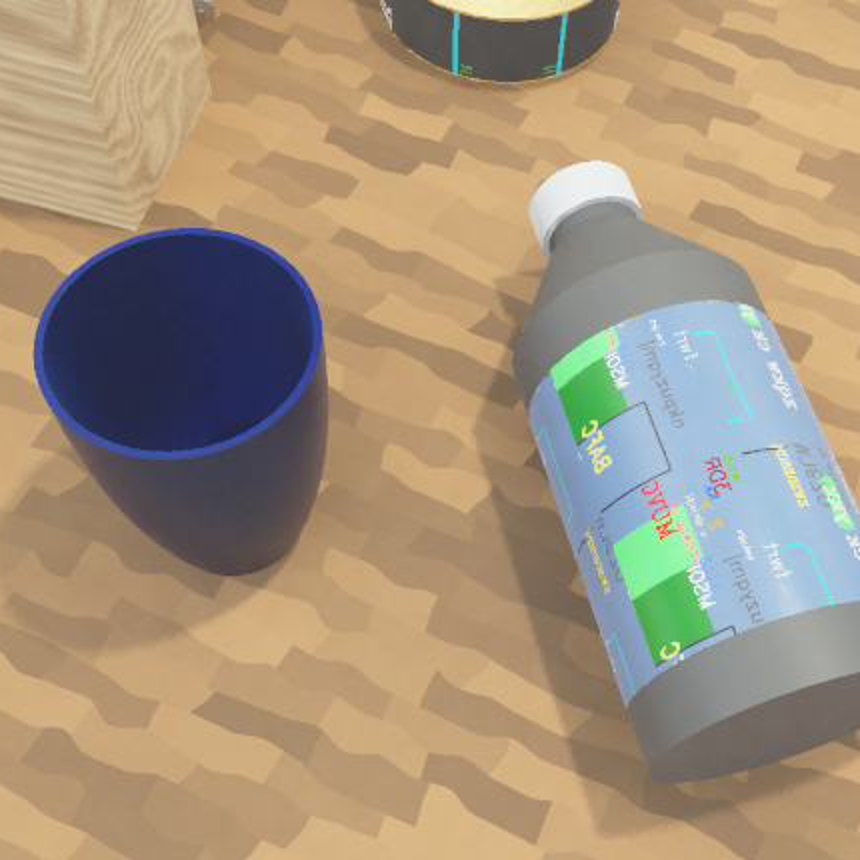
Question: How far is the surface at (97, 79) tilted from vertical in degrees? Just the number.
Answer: 1

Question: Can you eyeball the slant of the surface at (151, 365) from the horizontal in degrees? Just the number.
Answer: 84

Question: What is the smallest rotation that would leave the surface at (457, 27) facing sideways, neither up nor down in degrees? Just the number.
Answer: 0

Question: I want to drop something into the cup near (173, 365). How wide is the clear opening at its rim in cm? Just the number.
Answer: 5.6

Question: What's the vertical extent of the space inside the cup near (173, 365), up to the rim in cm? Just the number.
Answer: 7.6

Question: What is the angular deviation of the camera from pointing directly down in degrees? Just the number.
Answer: 31

